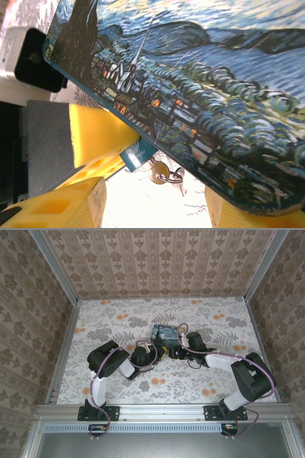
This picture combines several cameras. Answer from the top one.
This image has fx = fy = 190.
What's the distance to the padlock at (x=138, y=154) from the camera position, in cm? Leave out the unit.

11.0

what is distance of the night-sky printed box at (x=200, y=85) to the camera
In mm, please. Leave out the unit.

65

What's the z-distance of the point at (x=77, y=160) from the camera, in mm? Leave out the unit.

93

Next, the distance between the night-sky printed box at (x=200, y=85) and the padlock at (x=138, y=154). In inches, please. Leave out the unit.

2.4

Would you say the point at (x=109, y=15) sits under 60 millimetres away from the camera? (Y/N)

N.

